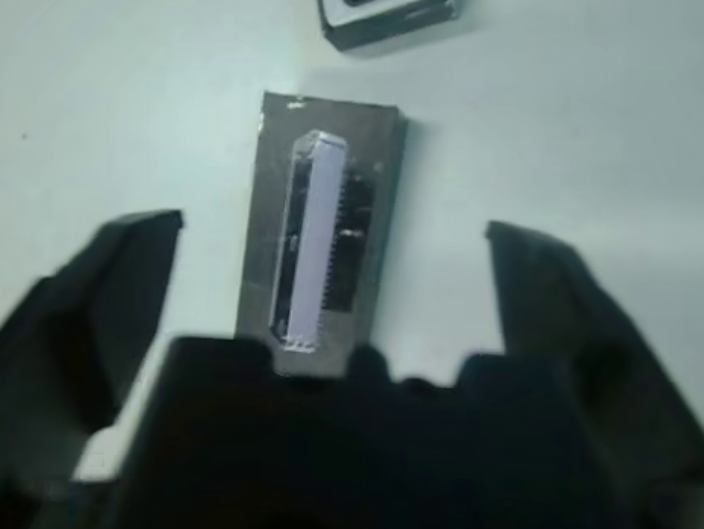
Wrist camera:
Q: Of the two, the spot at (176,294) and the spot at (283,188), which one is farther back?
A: spot at (176,294)
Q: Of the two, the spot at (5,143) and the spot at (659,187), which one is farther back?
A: spot at (5,143)
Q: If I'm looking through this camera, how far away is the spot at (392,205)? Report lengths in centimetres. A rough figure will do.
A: 19
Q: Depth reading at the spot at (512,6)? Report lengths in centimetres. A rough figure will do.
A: 17
